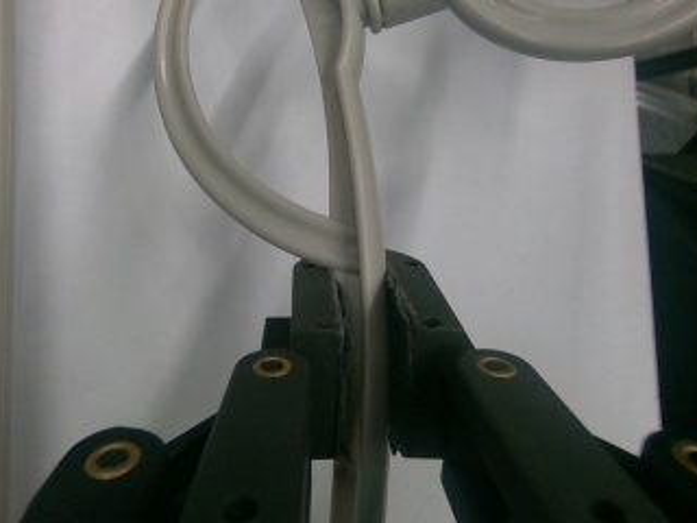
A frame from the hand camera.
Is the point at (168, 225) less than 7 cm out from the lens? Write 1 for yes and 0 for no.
0
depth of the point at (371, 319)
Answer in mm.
about 87 mm
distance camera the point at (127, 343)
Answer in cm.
about 12.4 cm
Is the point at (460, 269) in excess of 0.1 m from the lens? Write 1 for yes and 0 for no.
1
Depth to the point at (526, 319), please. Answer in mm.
about 159 mm
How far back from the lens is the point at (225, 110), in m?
about 0.161 m
